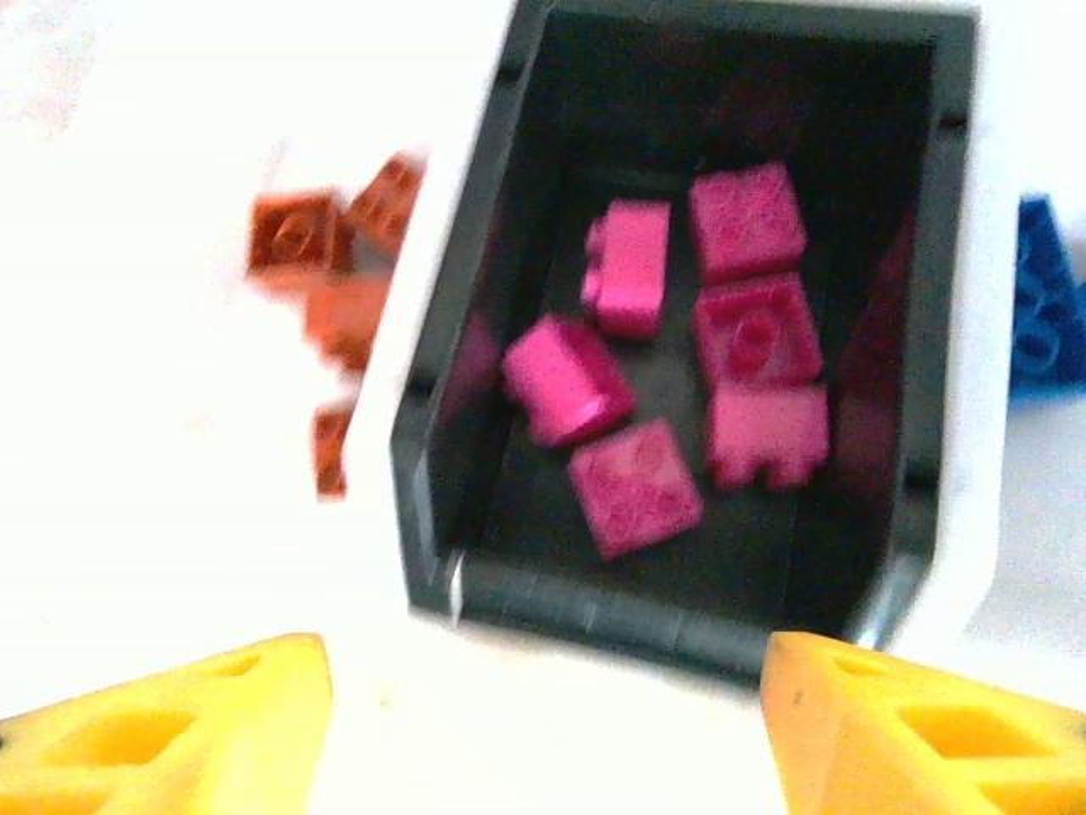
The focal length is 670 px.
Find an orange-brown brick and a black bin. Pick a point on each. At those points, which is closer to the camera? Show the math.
Orange-brown brick: at (382, 207), depth ≈ 23.8 cm
Black bin: at (623, 97), depth ≈ 20.9 cm
Compare the depths: 20.9 < 23.8
Answer: black bin
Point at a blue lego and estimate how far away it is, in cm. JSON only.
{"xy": [1049, 304], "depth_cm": 20.1}
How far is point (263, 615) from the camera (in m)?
0.230
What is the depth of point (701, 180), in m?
0.225
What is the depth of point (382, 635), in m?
0.224
